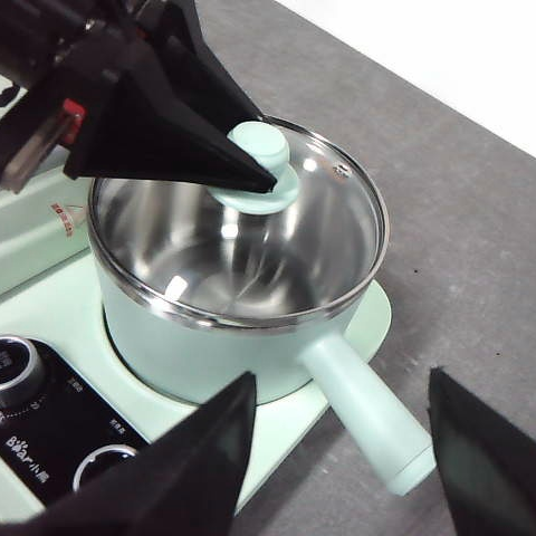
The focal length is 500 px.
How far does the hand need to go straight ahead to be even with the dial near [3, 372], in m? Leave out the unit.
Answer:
0.113
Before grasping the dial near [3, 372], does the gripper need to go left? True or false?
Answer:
true
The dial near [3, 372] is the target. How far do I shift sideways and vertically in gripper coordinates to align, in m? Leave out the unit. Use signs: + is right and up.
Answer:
(-0.170, -0.069)
